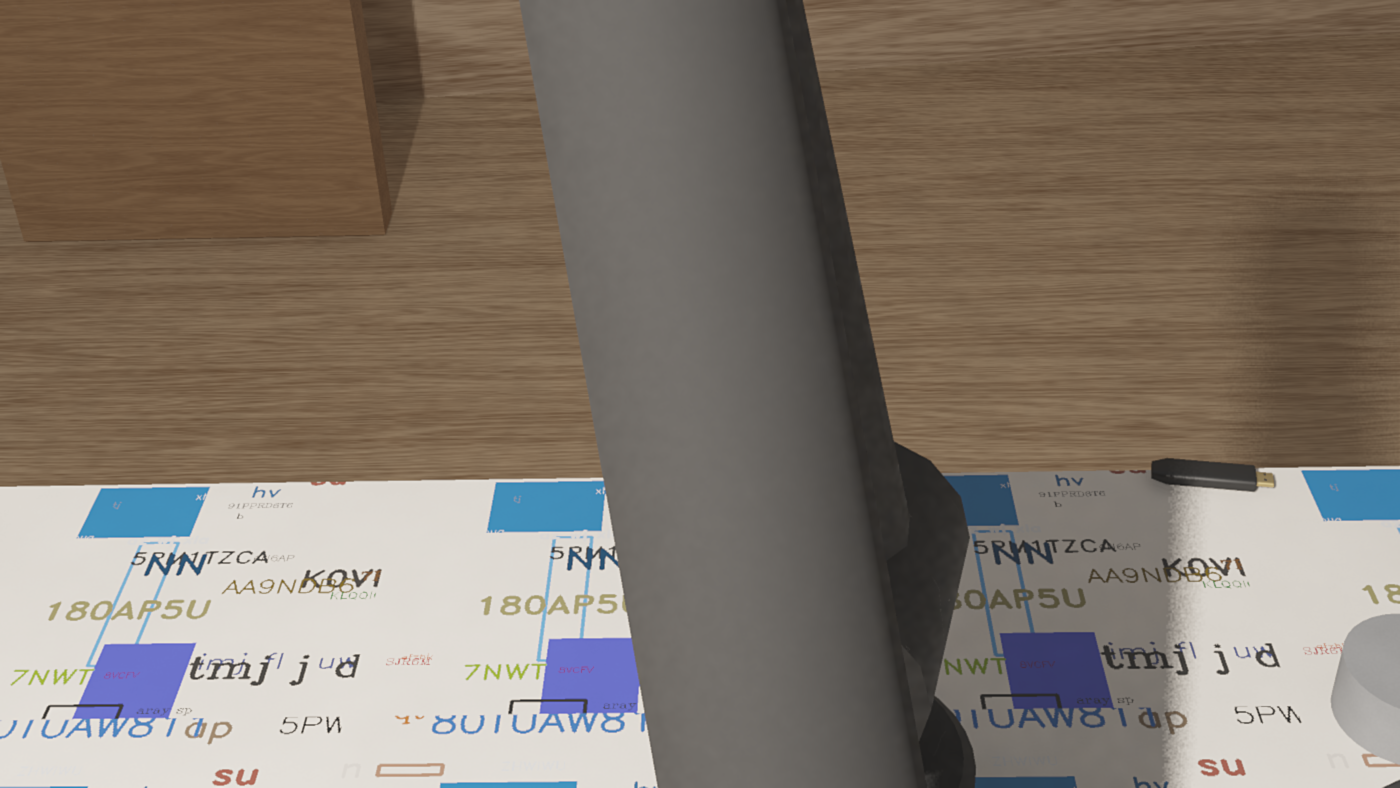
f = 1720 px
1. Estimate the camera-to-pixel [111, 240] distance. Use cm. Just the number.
279.0
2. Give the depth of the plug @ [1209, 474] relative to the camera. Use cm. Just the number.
69.2
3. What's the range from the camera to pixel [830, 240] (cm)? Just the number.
42.3
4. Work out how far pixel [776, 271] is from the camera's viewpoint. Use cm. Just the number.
32.3
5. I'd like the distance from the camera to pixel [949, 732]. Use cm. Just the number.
54.0
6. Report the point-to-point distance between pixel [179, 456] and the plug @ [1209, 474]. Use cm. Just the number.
183.8
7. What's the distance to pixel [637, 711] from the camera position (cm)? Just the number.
60.0
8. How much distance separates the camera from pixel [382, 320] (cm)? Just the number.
256.3
